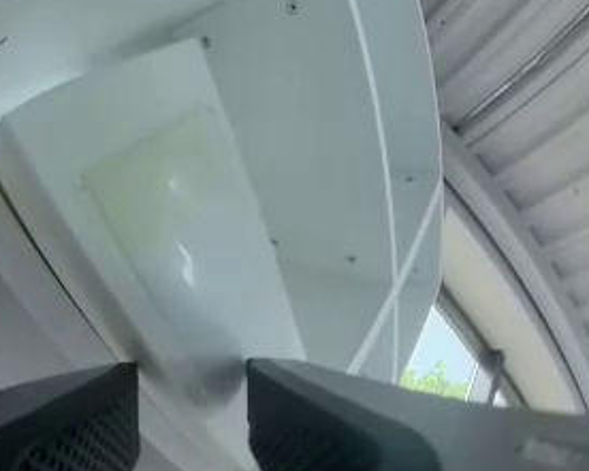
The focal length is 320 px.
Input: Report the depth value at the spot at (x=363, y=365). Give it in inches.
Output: 21.9
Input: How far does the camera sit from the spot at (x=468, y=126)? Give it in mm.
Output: 1466
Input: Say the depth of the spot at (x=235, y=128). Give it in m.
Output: 0.396
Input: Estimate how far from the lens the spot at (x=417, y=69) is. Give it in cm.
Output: 51.6
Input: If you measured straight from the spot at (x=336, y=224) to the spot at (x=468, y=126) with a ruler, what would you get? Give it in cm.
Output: 138.6
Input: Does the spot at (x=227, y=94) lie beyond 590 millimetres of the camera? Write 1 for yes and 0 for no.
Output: 0
